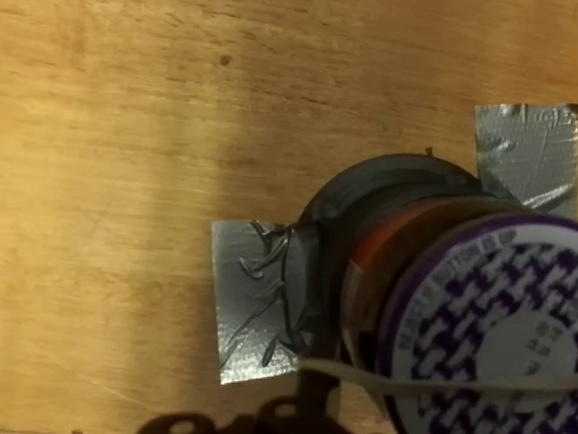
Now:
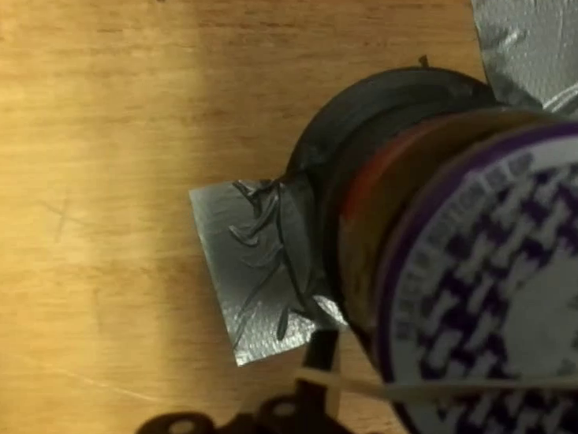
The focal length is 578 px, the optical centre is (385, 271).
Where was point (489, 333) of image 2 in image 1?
[466, 356]
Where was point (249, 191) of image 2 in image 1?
[264, 231]
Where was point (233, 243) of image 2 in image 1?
[240, 273]
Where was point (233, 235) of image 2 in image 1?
[242, 266]
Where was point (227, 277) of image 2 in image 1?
[228, 302]
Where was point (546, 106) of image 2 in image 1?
[525, 203]
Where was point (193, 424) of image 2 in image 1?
on the gripper
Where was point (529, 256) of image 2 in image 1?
[503, 304]
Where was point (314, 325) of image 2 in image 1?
[296, 358]
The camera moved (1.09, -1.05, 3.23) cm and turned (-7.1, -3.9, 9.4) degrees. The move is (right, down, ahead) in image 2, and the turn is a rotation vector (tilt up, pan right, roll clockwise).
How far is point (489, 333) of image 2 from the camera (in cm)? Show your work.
In image 1: (466, 356)
Lens distortion: small
Corrected for the turn = (466, 356) rotated by (7.1, 3.9, -9.4) degrees = (513, 267)
Disparity in y = 267 - 333 = -66 px
Pixels from centre = 267 - 271 = -4 px
Depth = (focal length * move down - pixels from centre * move ahead) / disparity = (578 * (-1.05) - (-4) * 3.23) / (-66) = (-606.9 - (-12.92)) / (-66) = -593.98 / (-66) = 9.0 cm
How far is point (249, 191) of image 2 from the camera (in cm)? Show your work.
In image 1: (264, 231)
Lens distortion: small
Corrected for the turn = (264, 231) rotated by (7.1, 3.9, -9.4) degrees = (292, 177)
Disparity in x = 292 - 249 = 43 px
Pixels from centre = 292 - 385 = -93 px
Depth = (focal length * move right - pixels from centre * move ahead) / disparity = (578 * 1.09 - (-93) * 3.23) / 43 = (630.02 - (-300.39)) / 43 = 930.41 / 43 = 21.6 cm
